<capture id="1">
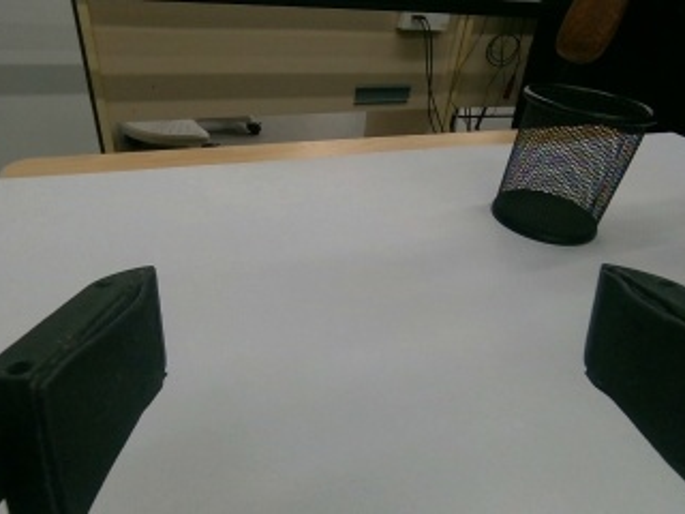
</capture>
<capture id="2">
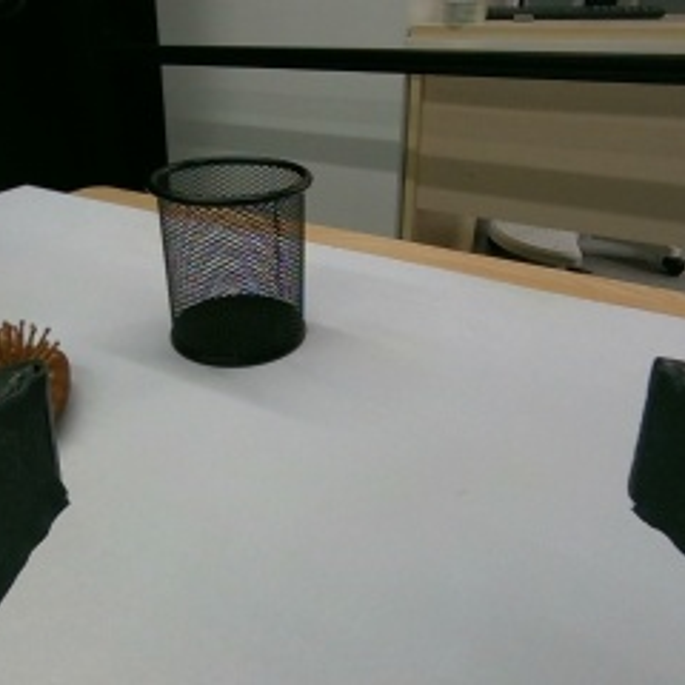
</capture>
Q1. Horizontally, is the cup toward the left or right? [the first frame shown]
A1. Right

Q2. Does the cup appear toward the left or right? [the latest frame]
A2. Left

